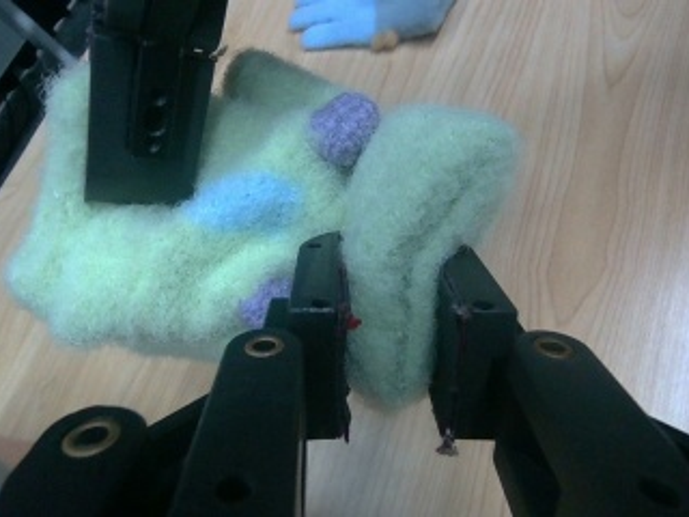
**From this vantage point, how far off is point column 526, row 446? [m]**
about 0.068 metres

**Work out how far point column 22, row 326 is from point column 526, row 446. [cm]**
about 37.1 centimetres

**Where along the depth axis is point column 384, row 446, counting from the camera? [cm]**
about 20.6 centimetres

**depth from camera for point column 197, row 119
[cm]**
about 10.4 centimetres

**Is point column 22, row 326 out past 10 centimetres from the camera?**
yes

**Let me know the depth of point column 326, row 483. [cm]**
about 20.9 centimetres

